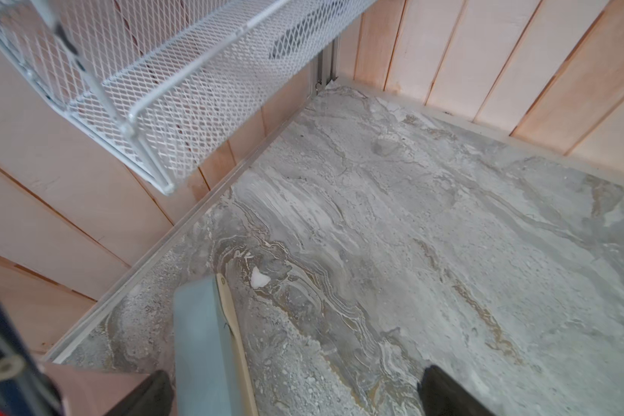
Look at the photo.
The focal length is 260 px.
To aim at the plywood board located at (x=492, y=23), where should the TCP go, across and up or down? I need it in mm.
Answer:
right by 208 millimetres, up by 153 millimetres
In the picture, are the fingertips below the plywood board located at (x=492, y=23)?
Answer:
yes
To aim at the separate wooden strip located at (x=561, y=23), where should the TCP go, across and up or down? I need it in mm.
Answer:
right by 254 millimetres, up by 146 millimetres
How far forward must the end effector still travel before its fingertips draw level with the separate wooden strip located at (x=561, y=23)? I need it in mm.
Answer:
242 millimetres
